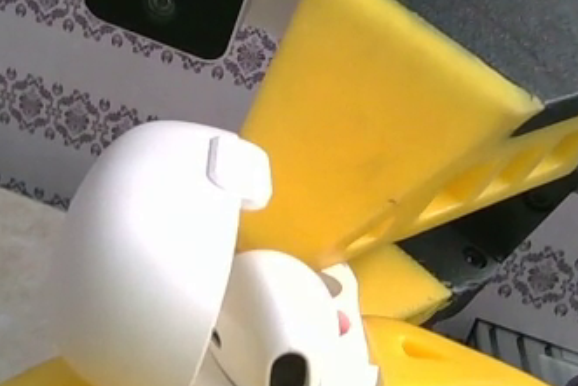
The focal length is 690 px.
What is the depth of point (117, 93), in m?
0.768
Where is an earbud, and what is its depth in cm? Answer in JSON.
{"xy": [273, 346], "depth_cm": 6.3}
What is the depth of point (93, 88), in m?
0.773
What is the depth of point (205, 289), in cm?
6.1
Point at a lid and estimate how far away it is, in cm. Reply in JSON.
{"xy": [142, 262], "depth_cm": 6.1}
